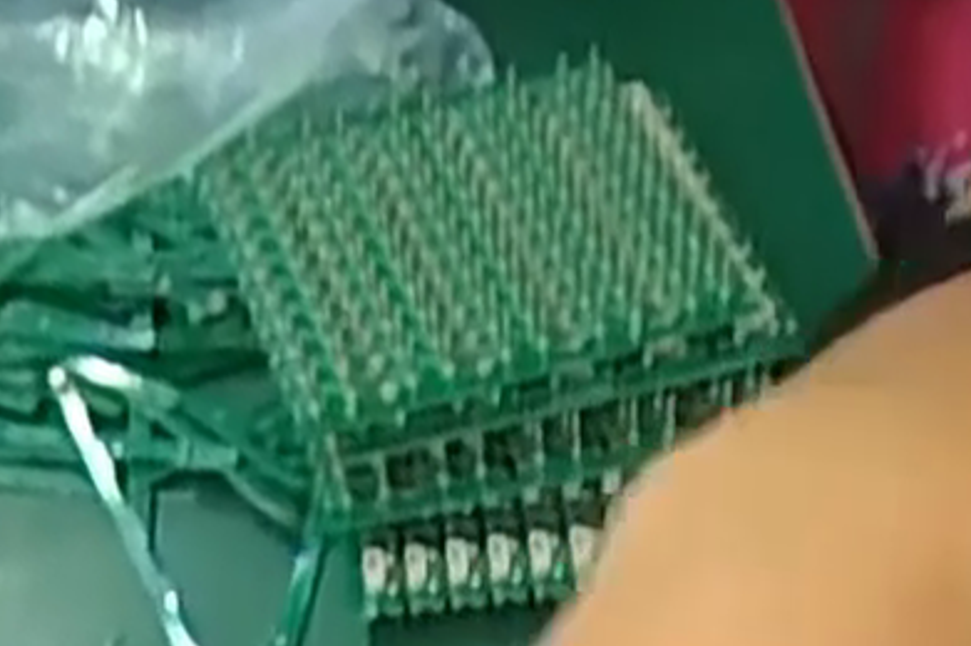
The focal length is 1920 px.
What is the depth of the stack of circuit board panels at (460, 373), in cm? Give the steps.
Endpoints: (374, 103), (561, 599)
Actual span ≈ 10.3 cm
Span in the image = sqrt((561 - 374)^2 + (599 - 103)^2) = 530 px
Depth = focal length * actual span / span in the image = 1920 * 10.3 / 530 = 37.3 cm
